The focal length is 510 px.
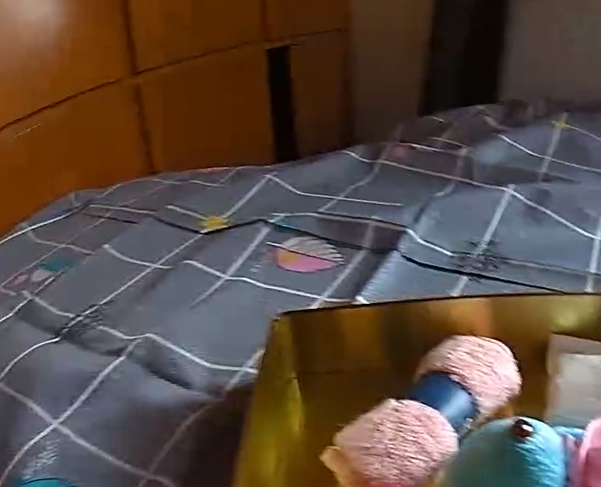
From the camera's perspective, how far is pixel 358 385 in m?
0.317

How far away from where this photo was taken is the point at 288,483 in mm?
259

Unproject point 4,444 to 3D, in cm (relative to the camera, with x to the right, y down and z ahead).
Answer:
(-22.8, 12.8, 31.6)

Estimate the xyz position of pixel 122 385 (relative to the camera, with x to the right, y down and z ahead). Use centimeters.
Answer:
(-13.5, 9.7, 35.6)

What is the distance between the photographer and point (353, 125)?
1527 mm

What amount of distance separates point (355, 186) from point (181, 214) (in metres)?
0.217

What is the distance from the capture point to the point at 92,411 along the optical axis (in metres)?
0.334

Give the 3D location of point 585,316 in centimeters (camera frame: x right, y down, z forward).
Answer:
(18.4, 4.1, 29.5)

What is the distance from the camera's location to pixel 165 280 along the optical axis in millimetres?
489

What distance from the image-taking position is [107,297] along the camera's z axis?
48.1 centimetres

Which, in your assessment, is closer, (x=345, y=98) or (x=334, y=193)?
(x=334, y=193)

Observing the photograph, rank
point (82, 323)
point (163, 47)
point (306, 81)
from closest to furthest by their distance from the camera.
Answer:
point (82, 323)
point (163, 47)
point (306, 81)

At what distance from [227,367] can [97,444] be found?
4.32 inches

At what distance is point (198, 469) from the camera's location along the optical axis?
10.74 inches

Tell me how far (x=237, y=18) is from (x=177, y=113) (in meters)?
0.261

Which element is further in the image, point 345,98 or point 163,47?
point 345,98

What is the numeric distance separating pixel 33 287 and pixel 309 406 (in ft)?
1.291

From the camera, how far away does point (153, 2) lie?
858mm

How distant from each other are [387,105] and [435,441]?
53.21 inches

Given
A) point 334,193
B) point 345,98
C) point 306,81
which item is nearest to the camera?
point 334,193

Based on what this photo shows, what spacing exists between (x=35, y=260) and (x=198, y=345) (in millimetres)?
351

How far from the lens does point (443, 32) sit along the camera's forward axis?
1.111 m

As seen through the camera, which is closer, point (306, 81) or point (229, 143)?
point (229, 143)
